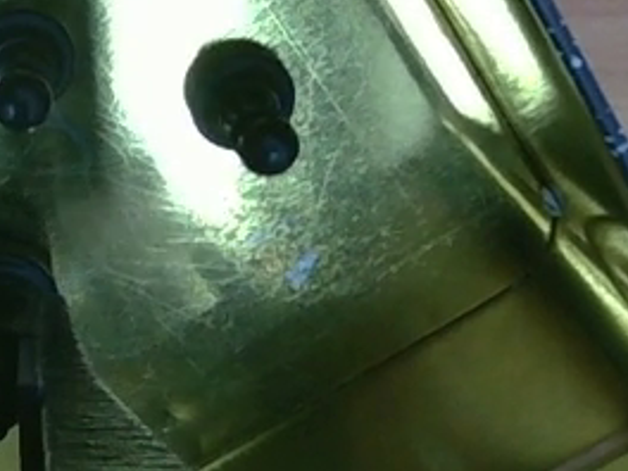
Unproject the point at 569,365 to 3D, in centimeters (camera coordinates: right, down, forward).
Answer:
(3.6, 1.9, 16.6)

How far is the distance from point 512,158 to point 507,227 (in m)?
0.013

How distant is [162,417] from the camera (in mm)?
186

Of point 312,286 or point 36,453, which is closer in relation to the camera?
point 36,453

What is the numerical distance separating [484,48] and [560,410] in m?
0.054

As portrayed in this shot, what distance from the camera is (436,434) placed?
0.569 ft

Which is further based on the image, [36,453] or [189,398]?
[189,398]

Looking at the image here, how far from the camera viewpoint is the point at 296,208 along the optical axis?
17.2 cm

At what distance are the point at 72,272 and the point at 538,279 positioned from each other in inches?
3.01

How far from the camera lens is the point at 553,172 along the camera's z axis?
6.97 inches

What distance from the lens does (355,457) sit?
18.0 cm

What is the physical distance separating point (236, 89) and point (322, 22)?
0.018 meters

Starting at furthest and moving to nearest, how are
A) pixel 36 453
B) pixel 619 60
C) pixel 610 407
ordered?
pixel 619 60 → pixel 610 407 → pixel 36 453

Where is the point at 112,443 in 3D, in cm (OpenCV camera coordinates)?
(-1.7, 1.8, 8.9)

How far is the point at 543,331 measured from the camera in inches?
6.85

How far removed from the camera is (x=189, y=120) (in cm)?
15.9

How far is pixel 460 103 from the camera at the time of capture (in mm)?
169

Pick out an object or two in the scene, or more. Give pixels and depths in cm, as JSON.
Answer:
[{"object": "gold tray", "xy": [453, 70], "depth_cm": 16.6}]
